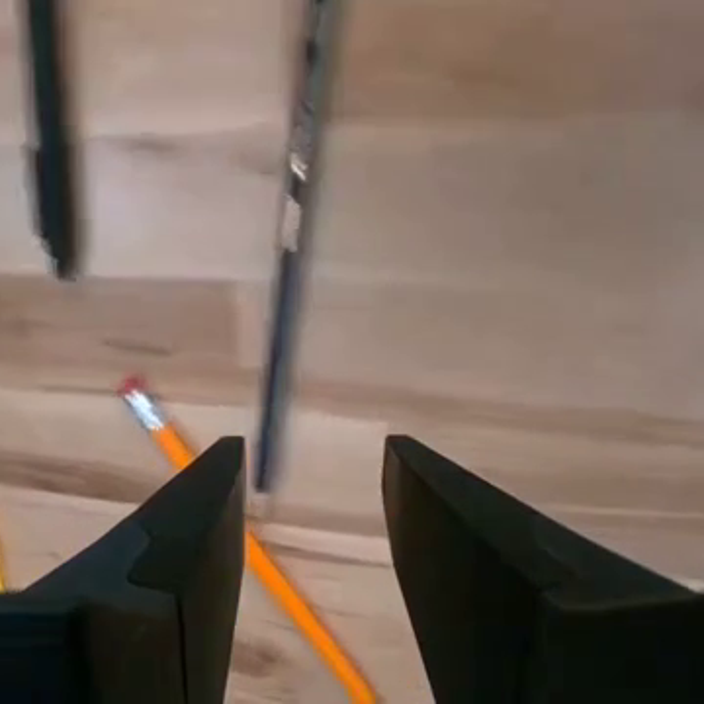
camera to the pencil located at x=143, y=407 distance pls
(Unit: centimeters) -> Approximately 22.1 cm
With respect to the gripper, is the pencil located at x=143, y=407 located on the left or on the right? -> Left
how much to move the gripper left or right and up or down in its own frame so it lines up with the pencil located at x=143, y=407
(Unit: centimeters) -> Left 5.2 cm, then down 4.0 cm
